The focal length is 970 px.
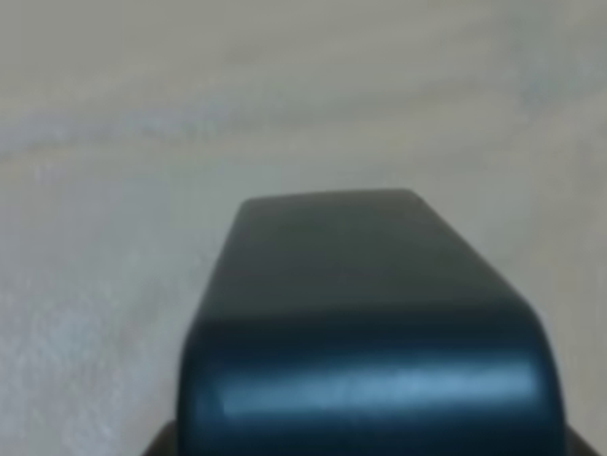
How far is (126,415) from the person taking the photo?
0.874ft

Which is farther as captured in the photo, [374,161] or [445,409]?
[374,161]

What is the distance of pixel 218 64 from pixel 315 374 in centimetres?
18.4

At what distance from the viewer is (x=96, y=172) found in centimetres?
26.1

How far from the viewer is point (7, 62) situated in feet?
0.843

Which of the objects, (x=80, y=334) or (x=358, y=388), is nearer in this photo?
(x=358, y=388)

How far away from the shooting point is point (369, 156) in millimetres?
265

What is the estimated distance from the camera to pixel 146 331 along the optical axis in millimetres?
265

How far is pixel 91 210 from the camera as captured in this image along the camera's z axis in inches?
10.30

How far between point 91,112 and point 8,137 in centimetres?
2.2

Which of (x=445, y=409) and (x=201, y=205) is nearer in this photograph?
(x=445, y=409)

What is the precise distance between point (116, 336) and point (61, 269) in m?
0.023

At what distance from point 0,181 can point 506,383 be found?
0.658 feet

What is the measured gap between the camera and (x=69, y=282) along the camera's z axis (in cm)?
26.3

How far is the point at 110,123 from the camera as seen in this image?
26.0cm

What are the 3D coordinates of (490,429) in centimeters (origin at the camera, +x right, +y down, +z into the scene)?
(1.7, 1.8, 8.5)

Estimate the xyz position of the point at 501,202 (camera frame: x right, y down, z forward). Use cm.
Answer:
(5.5, -0.7, 26.8)

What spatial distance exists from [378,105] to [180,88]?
0.176 feet

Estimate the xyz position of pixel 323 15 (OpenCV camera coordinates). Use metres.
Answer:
(0.005, -0.057, 0.261)

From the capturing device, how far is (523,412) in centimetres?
8.6

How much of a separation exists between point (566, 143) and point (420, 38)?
0.050 m
